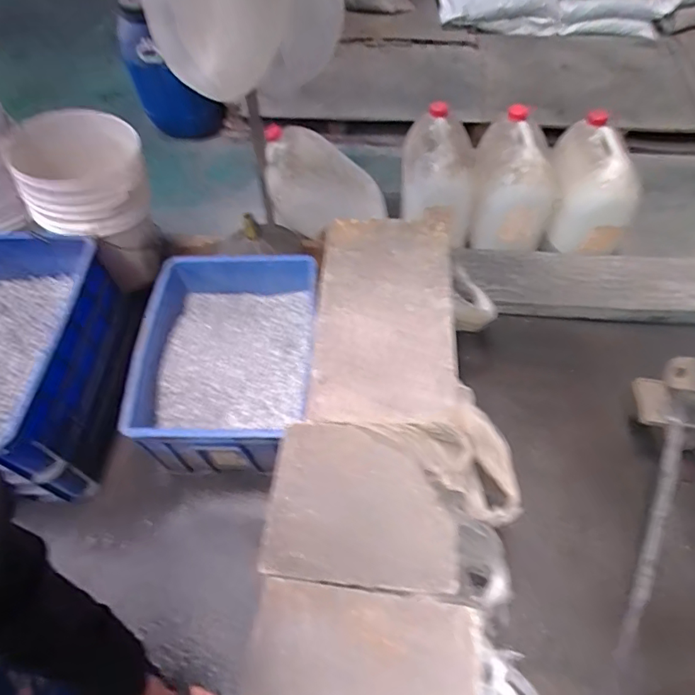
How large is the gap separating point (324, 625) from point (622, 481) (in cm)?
90.7

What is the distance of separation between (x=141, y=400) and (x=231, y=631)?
1.893ft

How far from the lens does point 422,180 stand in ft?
5.131

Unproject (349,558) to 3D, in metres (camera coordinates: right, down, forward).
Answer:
(0.004, 0.383, 0.890)

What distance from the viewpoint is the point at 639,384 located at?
1208 mm

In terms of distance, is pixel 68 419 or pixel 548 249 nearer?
pixel 68 419

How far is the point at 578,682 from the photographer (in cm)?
105.0

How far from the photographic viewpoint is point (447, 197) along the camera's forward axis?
158.0cm

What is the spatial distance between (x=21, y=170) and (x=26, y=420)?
2.093ft

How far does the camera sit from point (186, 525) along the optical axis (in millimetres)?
1255

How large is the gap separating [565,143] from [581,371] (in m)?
0.812

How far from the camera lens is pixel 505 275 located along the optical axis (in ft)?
5.240

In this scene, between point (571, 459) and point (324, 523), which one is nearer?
point (324, 523)

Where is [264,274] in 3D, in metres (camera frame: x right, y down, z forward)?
(-0.241, -0.212, 1.416)

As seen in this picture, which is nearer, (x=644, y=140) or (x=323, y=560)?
(x=323, y=560)

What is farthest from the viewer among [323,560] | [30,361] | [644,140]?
[644,140]

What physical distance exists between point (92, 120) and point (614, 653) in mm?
1815

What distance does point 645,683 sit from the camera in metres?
1.040

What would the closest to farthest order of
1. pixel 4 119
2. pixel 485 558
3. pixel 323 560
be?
1. pixel 323 560
2. pixel 485 558
3. pixel 4 119

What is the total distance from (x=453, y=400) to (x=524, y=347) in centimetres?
55.5

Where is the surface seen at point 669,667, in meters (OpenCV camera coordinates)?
(0.681, 0.677, 1.037)

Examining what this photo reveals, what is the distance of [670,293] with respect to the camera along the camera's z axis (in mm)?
1506

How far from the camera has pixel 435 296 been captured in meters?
1.206
